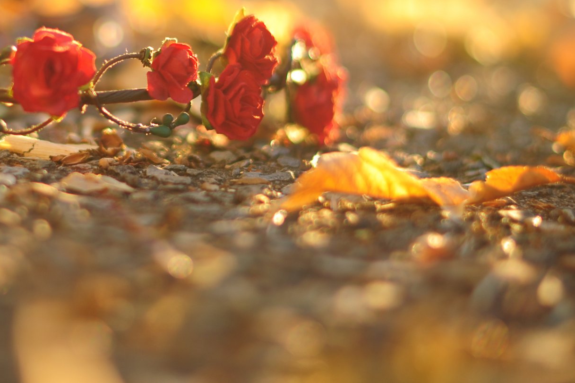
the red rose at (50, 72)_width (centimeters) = 2.3
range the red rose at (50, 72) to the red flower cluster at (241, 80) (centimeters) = 6.2
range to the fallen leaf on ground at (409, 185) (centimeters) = 29.5
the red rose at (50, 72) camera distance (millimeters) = 281
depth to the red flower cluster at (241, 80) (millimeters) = 311
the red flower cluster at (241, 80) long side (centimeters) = 3.6
